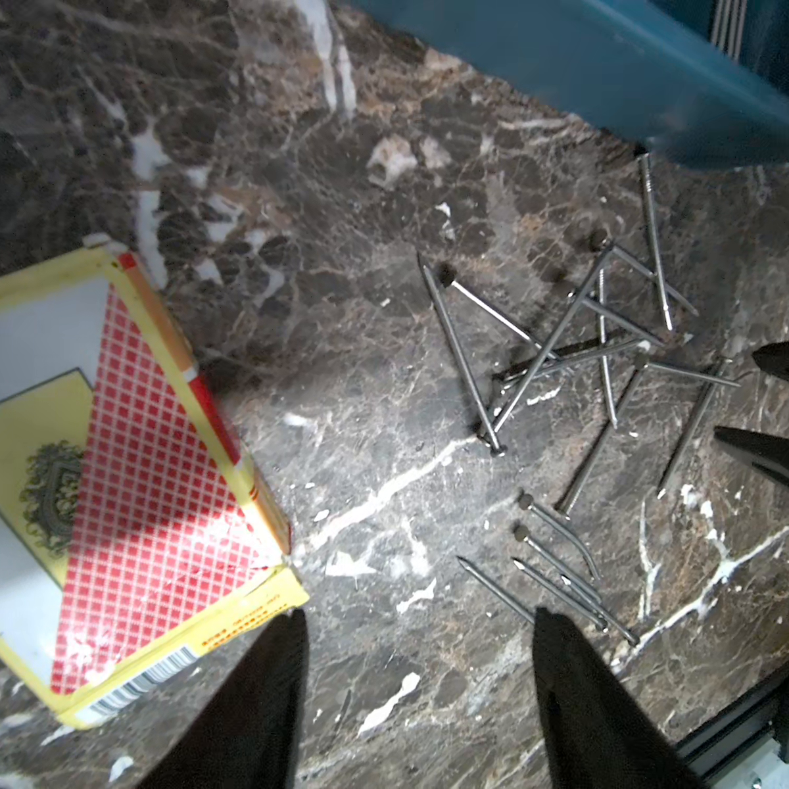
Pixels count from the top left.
The side offset from the fingertips to the card pack seen at x=41, y=478 works out to 88 mm to the left.
The fingertips would draw even with the card pack seen at x=41, y=478 after a forward move of 19 mm.
In the tool frame, the up-or-down offset from the tool line to the card pack seen at x=41, y=478 is 24 mm up.
